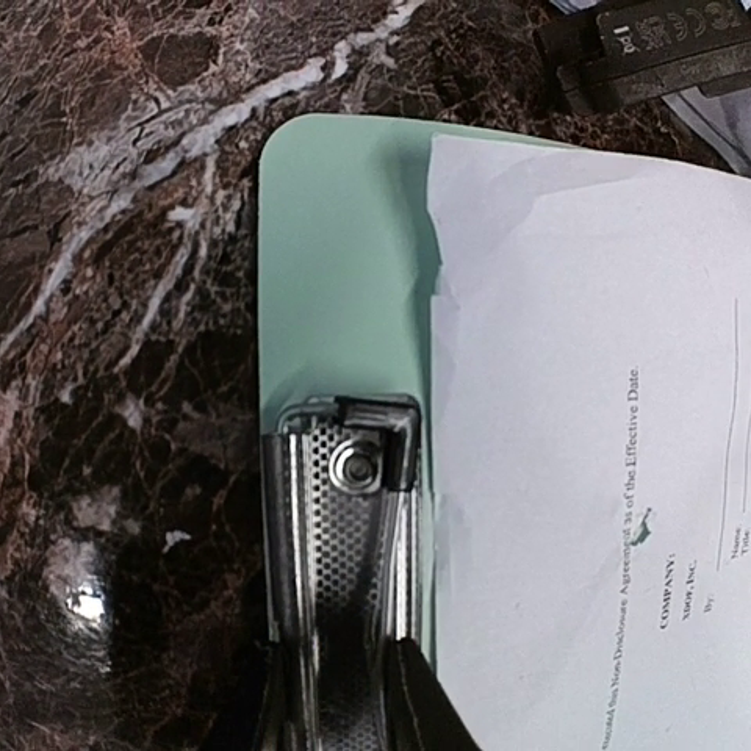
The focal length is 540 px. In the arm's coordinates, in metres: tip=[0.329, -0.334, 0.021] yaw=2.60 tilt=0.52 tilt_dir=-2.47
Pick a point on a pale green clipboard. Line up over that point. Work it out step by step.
Pale green clipboard: at (346, 238)
Spot straight below the gripper: (329, 644)
Gap right in the picture ≈ 0.004 m
Gap up in the picture ≈ 0.081 m
Picture right, in the arm's axes = (cos(yaw), sin(yaw)) = (cos(2.60), sin(2.60)) = (-0.857, 0.516)
Picture up, in the arm's axes = (-sin(yaw), cos(yaw)) = (-0.516, -0.857)
Move = gap right × picture right + gap up × picture up = 0.004 × (-0.857, 0.516) + 0.081 × (-0.516, -0.857) = (-0.045, -0.067) m
Target = tip + move = (0.329, -0.334) + (-0.045, -0.067) = (0.284, -0.401) m
Distance to move = √((-0.045)² + (-0.067)²) = 0.081 m
Lined up before the move (within 0.02 m)? 0.081 ≥ 0.02, so no
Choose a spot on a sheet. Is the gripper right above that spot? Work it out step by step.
Sheet: at (636, 368)
Spot straight below the gripper: (329, 644)
Gap right in the picture ≈ 0.068 m
Gap up in the picture ≈ 0.055 m
Picture right, in the arm's axes = (cos(yaw), sin(yaw)) = (cos(2.60), sin(2.60)) = (-0.857, 0.516)
Picture up, in the arm's axes = (-sin(yaw), cos(yaw)) = (-0.516, -0.857)
Move = gap right × picture right + gap up × picture up = 0.068 × (-0.857, 0.516) + 0.055 × (-0.516, -0.857) = (-0.087, -0.012) m
Target = tip + move = (0.329, -0.334) + (-0.087, -0.012) = (0.242, -0.346) m
Distance to move = √((-0.087)² + (-0.012)²) = 0.088 m
Lined up (within 0.02 m)? 0.088 ≥ 0.02, so no
